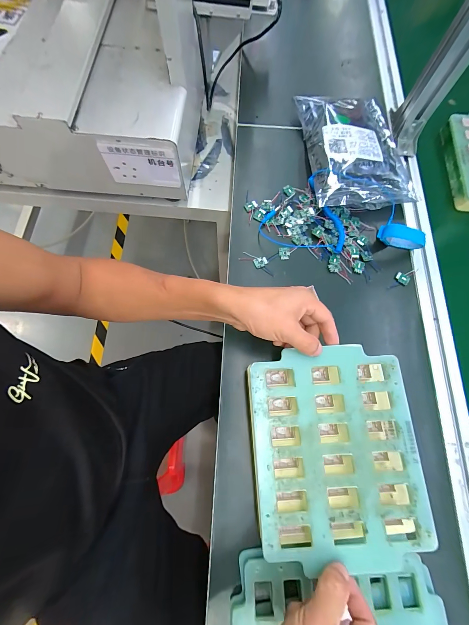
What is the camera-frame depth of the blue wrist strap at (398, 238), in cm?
41.3
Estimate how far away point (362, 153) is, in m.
0.448
